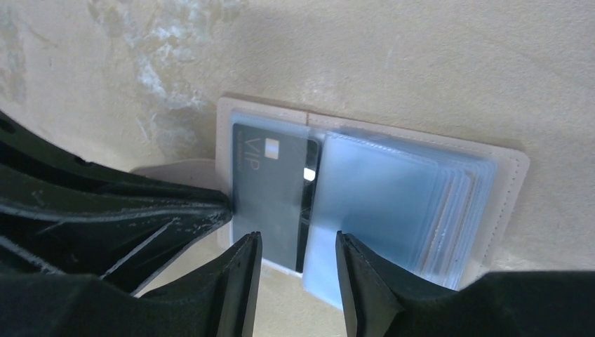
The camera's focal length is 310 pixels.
1. What is the fingertip distance to the beige-tan bifold card holder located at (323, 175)?
[A] 0.03 metres
[B] 0.06 metres
A
